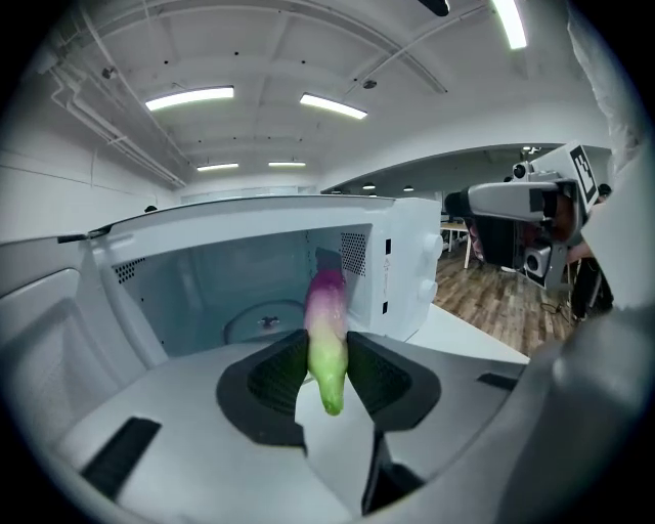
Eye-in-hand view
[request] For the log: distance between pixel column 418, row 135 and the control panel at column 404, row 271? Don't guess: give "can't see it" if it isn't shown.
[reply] Close to 387.7 centimeters.
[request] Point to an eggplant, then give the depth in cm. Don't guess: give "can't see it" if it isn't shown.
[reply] column 328, row 349, 10.3 centimeters
